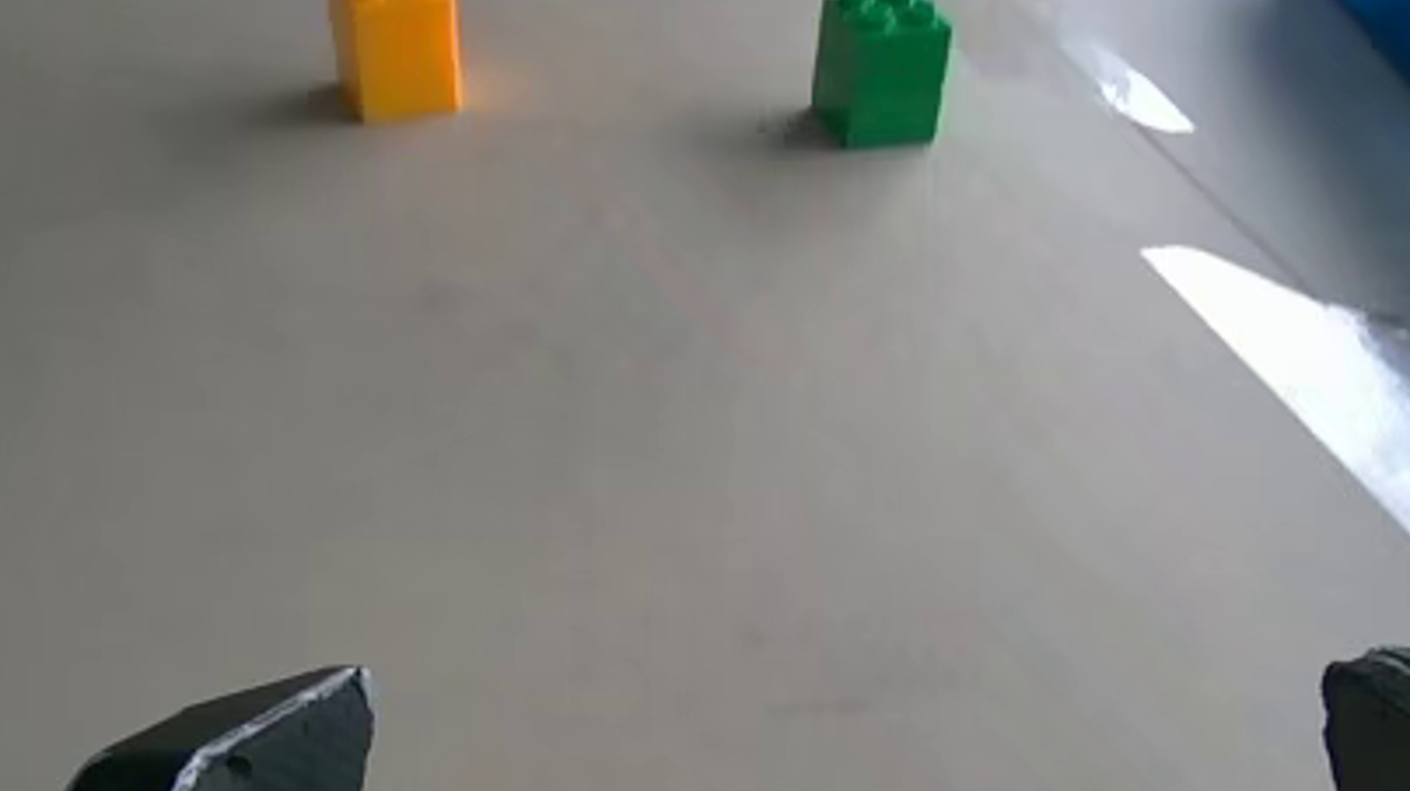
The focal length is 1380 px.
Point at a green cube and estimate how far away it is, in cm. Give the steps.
Pixel: (883, 43)
Edges: (820, 56), (945, 71)
Size in pixels = sqrt((945 - 820)**2 + (71 - 56)**2) = 126 px
Actual size ~ 3.7 cm
Depth = focal length * actual size / size in pixels = 1380 * 3.7 / 126 = 40.5 cm
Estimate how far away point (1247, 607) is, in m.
0.282
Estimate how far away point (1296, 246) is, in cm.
38.5
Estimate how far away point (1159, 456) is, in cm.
31.5
